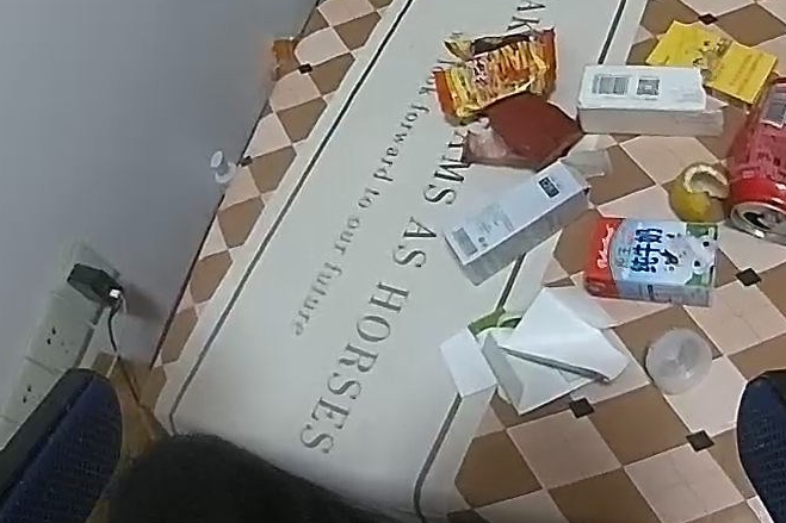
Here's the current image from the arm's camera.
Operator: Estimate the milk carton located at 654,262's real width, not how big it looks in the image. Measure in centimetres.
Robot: 5.5cm.
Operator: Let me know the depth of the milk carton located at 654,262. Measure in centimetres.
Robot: 45.8cm.
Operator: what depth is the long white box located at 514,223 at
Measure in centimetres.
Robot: 51.3cm.
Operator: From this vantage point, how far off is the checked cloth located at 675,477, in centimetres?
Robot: 40.3cm.
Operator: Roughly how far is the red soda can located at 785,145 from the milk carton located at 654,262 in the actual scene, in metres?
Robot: 0.119m.
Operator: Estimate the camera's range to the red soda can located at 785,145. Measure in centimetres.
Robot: 44.9cm.
